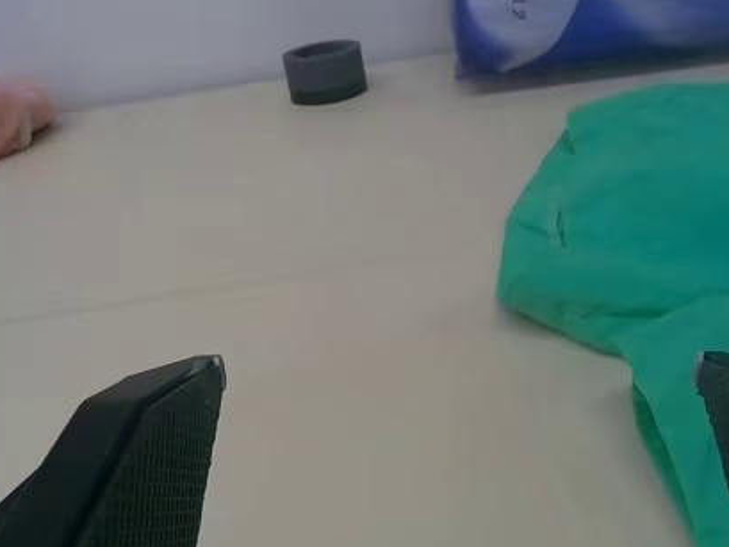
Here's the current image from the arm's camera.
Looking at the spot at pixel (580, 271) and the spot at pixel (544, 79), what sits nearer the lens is the spot at pixel (580, 271).
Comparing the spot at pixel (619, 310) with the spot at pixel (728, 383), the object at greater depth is the spot at pixel (619, 310).
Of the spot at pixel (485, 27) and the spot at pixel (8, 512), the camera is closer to the spot at pixel (8, 512).
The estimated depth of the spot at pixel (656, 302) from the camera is 9.1 inches.
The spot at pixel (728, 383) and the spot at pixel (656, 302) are 5.9 inches apart.
